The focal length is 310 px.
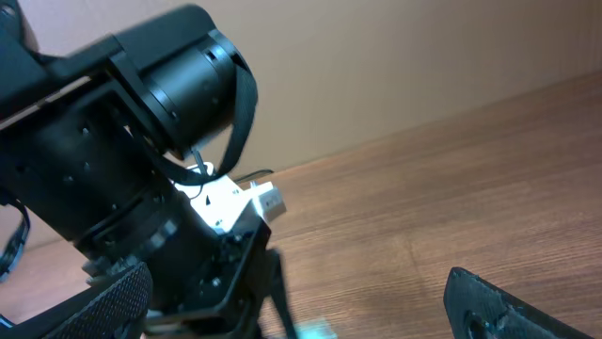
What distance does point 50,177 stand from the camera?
120mm

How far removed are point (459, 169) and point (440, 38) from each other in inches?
9.66

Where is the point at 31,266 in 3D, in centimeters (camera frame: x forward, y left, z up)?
(65.8, 58.1, -21.4)

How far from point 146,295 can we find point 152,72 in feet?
0.324

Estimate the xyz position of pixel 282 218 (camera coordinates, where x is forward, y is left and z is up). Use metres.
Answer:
(0.476, 0.024, -0.079)

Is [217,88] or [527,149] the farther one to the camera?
[527,149]

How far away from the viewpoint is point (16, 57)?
0.338 ft

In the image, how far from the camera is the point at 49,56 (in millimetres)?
118

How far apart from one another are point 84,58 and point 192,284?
0.368ft

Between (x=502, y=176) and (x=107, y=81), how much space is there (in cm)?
42.6

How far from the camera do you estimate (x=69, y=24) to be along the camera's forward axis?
522 mm

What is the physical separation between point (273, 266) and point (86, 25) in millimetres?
576

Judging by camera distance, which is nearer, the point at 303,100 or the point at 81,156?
the point at 81,156

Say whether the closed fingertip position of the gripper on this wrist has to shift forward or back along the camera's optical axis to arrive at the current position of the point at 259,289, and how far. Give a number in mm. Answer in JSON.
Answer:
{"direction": "forward", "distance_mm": 66}

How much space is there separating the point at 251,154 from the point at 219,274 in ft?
1.601

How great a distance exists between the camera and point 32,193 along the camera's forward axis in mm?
121

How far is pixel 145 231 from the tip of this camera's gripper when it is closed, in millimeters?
84

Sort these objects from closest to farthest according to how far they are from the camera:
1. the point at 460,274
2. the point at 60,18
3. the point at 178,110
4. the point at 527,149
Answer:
the point at 460,274, the point at 178,110, the point at 527,149, the point at 60,18

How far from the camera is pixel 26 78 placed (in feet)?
0.344

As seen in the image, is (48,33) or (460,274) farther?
(48,33)

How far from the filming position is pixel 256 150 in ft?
2.056

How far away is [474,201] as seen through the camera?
14.23 inches

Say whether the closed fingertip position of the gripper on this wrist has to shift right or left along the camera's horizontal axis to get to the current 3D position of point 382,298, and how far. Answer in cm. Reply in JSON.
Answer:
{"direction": "right", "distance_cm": 8.1}

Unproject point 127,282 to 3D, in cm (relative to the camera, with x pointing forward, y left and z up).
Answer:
(8.2, 4.6, -3.1)

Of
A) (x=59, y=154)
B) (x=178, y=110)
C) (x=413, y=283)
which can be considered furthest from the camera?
(x=413, y=283)

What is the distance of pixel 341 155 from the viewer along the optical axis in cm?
59.9

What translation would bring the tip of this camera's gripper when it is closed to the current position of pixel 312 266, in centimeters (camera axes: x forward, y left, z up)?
(26.8, -1.7, -8.1)
